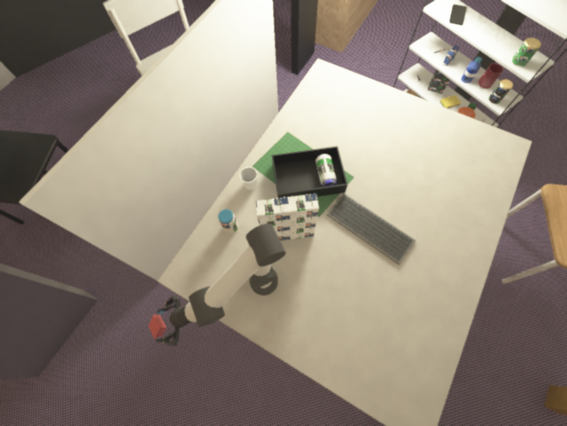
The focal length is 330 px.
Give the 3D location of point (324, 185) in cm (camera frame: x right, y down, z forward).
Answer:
(17.8, -12.1, 141.4)

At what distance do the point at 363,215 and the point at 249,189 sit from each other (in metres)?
0.513

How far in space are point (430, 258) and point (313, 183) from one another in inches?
22.80

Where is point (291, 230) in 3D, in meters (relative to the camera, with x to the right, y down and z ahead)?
(0.029, 0.067, 1.274)

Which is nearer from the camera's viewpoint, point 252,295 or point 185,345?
point 252,295

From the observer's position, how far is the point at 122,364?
180.6cm

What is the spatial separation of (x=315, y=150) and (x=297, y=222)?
416 millimetres

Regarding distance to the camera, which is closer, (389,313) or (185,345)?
(389,313)

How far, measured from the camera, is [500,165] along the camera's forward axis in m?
1.490

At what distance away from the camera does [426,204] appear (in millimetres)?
1421

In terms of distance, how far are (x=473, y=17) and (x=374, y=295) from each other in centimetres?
162.6

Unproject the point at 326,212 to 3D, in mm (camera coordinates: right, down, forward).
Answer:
(186, -2, 1417)

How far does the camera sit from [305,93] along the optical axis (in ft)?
5.543

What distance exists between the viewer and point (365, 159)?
1.521 meters

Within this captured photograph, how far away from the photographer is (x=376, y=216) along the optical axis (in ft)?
4.559

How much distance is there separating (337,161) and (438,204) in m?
0.476

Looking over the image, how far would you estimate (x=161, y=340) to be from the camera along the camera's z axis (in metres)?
1.114

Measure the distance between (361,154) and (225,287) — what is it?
3.047 ft

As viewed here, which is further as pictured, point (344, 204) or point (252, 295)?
point (344, 204)

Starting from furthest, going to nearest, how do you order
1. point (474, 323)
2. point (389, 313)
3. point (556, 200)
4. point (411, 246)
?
point (474, 323) > point (556, 200) > point (411, 246) > point (389, 313)

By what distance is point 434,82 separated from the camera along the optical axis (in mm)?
2131

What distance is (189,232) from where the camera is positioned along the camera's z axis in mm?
2010

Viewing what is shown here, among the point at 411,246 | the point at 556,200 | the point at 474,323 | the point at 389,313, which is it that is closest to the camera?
the point at 389,313
